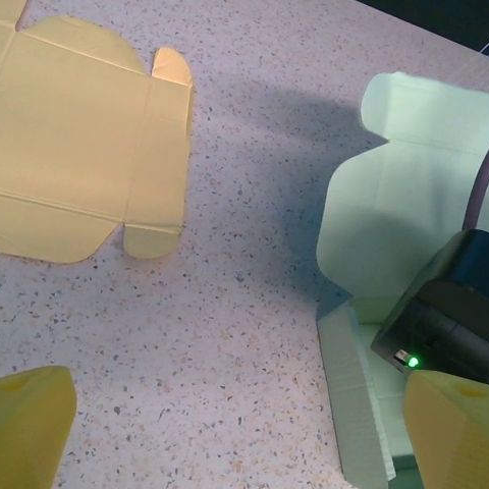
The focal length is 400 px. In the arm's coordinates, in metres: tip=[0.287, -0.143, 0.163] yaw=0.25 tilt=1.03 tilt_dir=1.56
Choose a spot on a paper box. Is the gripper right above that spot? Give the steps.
Paper box: pixel (397, 198)
Where the gripper would land: (131, 428)
Error right in the image ≈ 0.129 m
Error up in the image ≈ 0.126 m
Image right, in the arm's axes = (cos(yaw), sin(yaw)) = (cos(0.25), sin(0.25)) = (0.969, 0.247)
Image up, in the arm's axes = (-sin(yaw), cos(yaw)) = (-0.247, 0.969)
Move = error right · image right + error up · image up = 0.129 · (0.969, 0.247) + 0.126 · (-0.247, 0.969) = (0.094, 0.154) m
New position = tip + move = (0.287, -0.143) + (0.094, 0.154) = (0.381, 0.011) m
Length of the move = √(0.094² + 0.154²) = 0.180 m
Lined up (within 0.02 m)? 0.180 ≥ 0.02, so no
